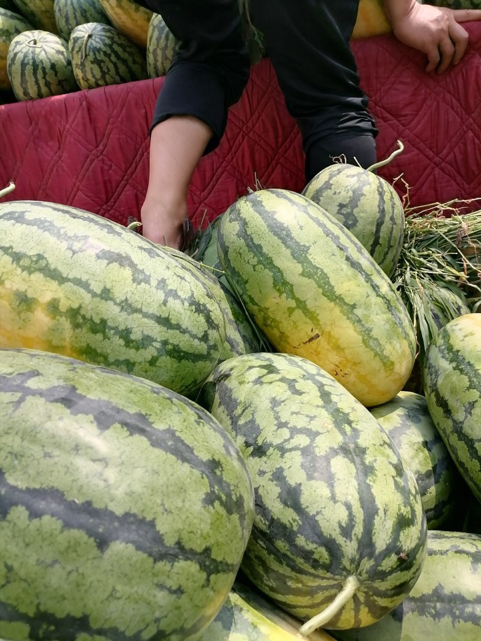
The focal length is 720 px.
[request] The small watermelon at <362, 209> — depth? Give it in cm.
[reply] 116.1
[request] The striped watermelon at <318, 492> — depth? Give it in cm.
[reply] 79.9
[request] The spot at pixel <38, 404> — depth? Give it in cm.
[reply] 72.2
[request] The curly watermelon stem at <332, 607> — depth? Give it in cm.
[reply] 77.0
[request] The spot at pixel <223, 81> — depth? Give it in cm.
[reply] 152.9
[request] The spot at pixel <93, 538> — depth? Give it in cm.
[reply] 69.3
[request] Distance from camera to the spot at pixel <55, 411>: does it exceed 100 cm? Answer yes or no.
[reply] no
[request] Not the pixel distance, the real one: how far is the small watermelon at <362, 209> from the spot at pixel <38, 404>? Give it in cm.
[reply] 64.9
